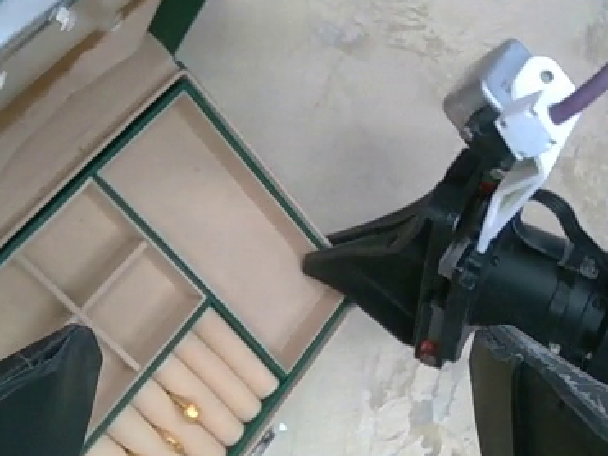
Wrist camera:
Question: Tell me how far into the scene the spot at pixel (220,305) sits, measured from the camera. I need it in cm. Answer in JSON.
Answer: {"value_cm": 36.8}

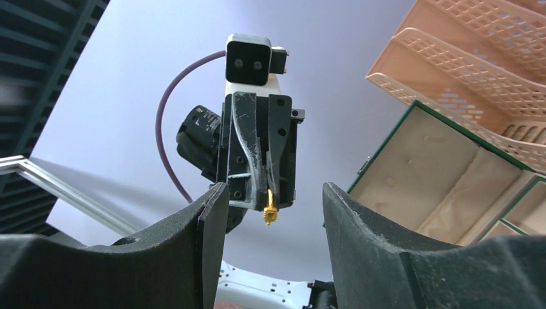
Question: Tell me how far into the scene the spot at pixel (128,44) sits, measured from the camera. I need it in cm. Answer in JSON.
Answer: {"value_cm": 71.7}

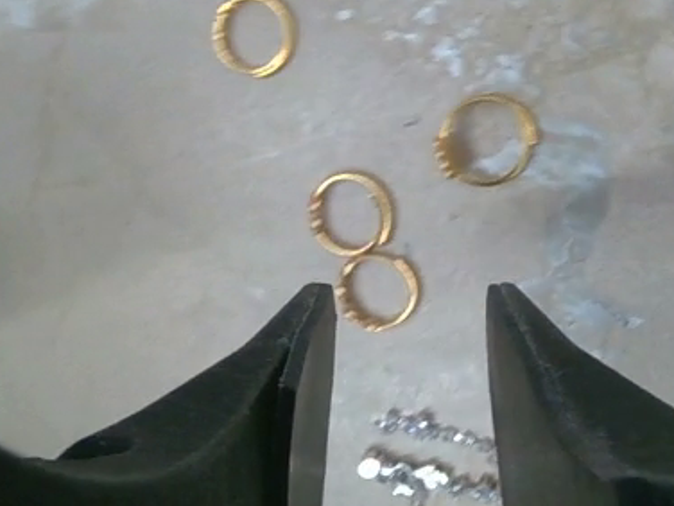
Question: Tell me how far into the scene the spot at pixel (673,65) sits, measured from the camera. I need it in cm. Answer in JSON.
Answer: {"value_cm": 16.4}

